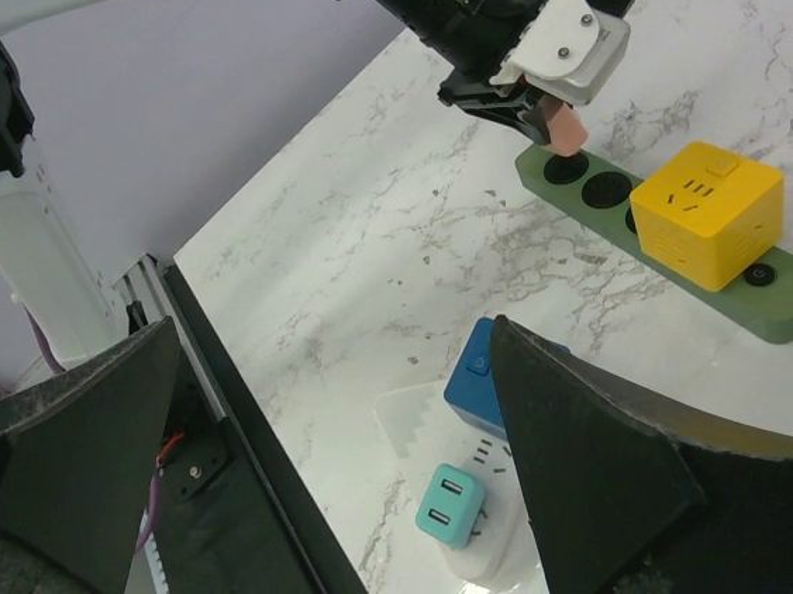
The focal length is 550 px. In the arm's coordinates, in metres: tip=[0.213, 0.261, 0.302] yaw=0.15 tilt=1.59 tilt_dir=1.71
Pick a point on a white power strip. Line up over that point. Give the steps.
White power strip: pixel (428, 438)
Where the gripper would land: (573, 562)
Offset right in the picture ≈ -0.067 m
Offset up in the picture ≈ 0.078 m
Picture right, in the arm's axes = (cos(yaw), sin(yaw)) = (cos(0.15), sin(0.15)) = (0.989, 0.149)
Picture up, in the arm's axes = (-sin(yaw), cos(yaw)) = (-0.149, 0.989)
Move = offset right × picture right + offset up × picture up = -0.067 × (0.989, 0.149) + 0.078 × (-0.149, 0.989) = (-0.078, 0.067) m
Target = tip + move = (0.213, 0.261) + (-0.078, 0.067) = (0.135, 0.328) m
Distance to move = √((-0.078)² + 0.067²) = 0.103 m
Lined up to begin with (within 0.02 m)? 0.103 ≥ 0.02, so no
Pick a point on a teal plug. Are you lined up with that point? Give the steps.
Teal plug: pixel (457, 494)
Where the gripper would land: (573, 562)
Offset right in the picture ≈ -0.042 m
Offset up in the picture ≈ 0.026 m
Picture right, in the arm's axes = (cos(yaw), sin(yaw)) = (cos(0.15), sin(0.15)) = (0.989, 0.149)
Picture up, in the arm's axes = (-sin(yaw), cos(yaw)) = (-0.149, 0.989)
Move = offset right × picture right + offset up × picture up = -0.042 × (0.989, 0.149) + 0.026 × (-0.149, 0.989) = (-0.045, 0.019) m
Target = tip + move = (0.213, 0.261) + (-0.045, 0.019) = (0.168, 0.280) m
Distance to move = √((-0.045)² + 0.019²) = 0.049 m
Lined up (within 0.02 m)? 0.049 ≥ 0.02, so no
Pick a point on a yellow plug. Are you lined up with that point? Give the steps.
Yellow plug: pixel (710, 210)
Where the gripper would land: (573, 562)
Offset right in the picture ≈ 0.143 m
Offset up in the picture ≈ 0.147 m
Picture right, in the arm's axes = (cos(yaw), sin(yaw)) = (cos(0.15), sin(0.15)) = (0.989, 0.149)
Picture up, in the arm's axes = (-sin(yaw), cos(yaw)) = (-0.149, 0.989)
Move = offset right × picture right + offset up × picture up = 0.143 × (0.989, 0.149) + 0.147 × (-0.149, 0.989) = (0.120, 0.167) m
Target = tip + move = (0.213, 0.261) + (0.120, 0.167) = (0.333, 0.428) m
Distance to move = √(0.120² + 0.167²) = 0.206 m
Lined up (within 0.02 m)? 0.206 ≥ 0.02, so no
